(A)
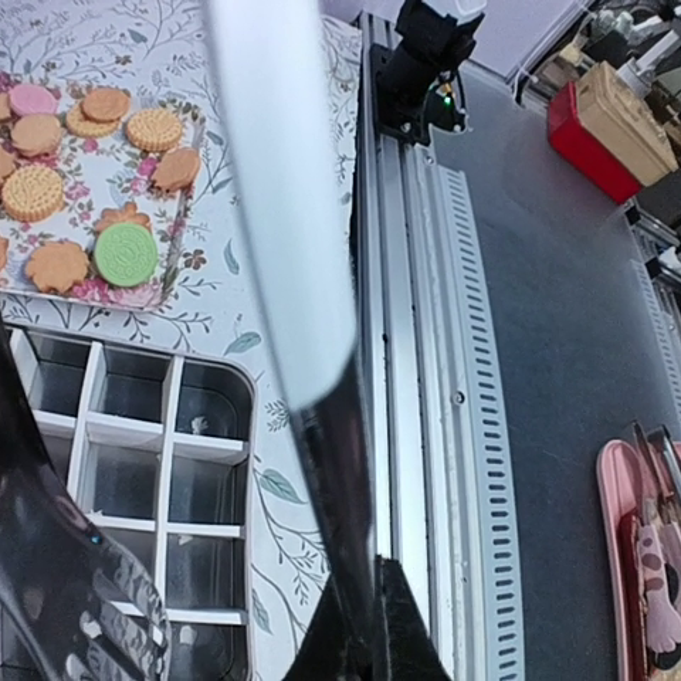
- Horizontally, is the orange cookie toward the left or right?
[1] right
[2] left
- 2
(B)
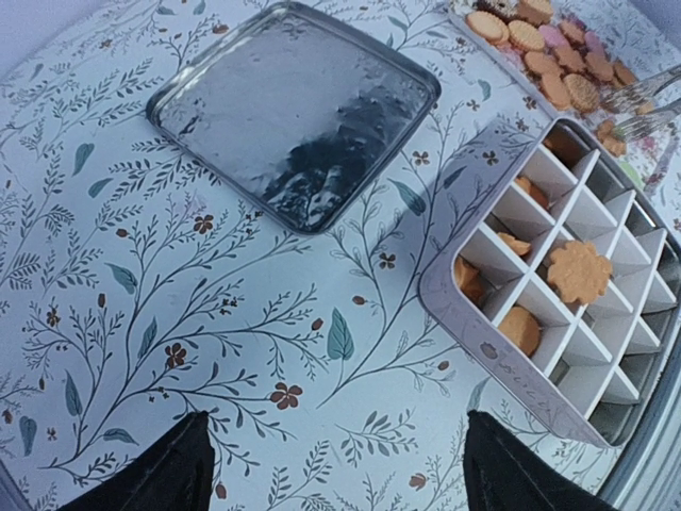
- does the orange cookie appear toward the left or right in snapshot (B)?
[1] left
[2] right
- 2
